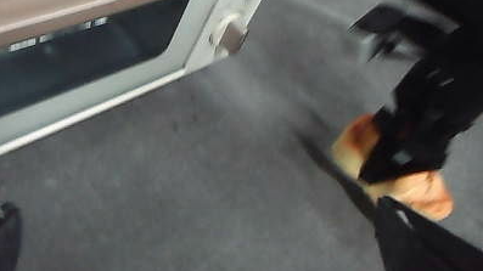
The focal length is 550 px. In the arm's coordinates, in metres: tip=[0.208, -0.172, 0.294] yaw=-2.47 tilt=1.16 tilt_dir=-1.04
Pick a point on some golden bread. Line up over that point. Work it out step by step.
Golden bread: pixel (415, 187)
Going straight down, the gripper lands: below the image
Gap right in the image ≈ 0.249 m
Gap up in the image ≈ 0.193 m
Image right, in the arm's axes = (cos(yaw), sin(yaw)) = (cos(-2.47), sin(-2.47)) = (-0.783, -0.622)
Image up, in the arm's axes = (-sin(yaw), cos(yaw)) = (0.622, -0.783)
Move = gap right * image right + gap up * image up = 0.249 * (-0.783, -0.622) + 0.193 * (0.622, -0.783) = (-0.075, -0.306) m
New position = tip + move = (0.208, -0.172) + (-0.075, -0.306) = (0.133, -0.478) m
Length of the move = sqrt((-0.075)^2 + (-0.306)^2) = 0.315 m
Already lined up (within 0.02 m)? 0.315 >= 0.02, so no
